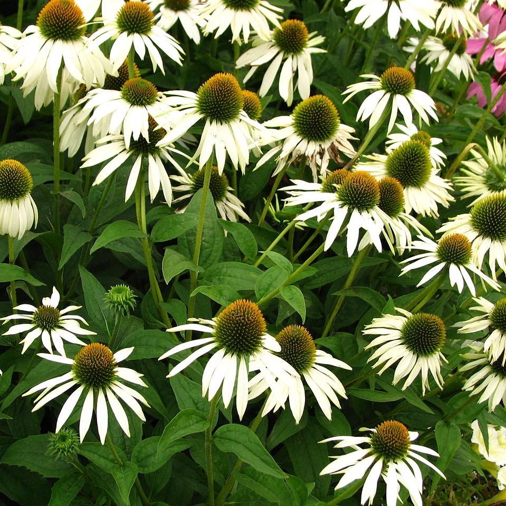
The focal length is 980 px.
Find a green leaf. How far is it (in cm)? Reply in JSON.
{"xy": [246, 448], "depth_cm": 65.0}
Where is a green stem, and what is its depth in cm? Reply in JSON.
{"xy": [198, 239], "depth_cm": 76.3}
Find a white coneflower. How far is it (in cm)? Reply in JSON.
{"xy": [234, 352], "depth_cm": 63.2}
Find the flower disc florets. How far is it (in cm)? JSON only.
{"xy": [240, 328], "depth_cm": 62.8}
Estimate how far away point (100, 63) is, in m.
0.795
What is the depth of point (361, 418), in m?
0.834
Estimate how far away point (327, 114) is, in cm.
83.3
